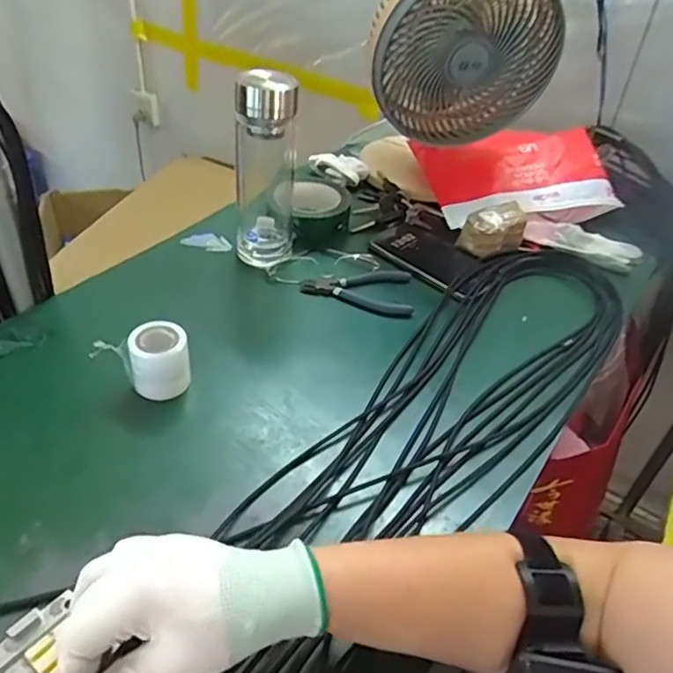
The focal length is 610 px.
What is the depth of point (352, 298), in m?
0.70
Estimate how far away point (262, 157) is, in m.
0.65
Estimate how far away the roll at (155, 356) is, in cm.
55.7
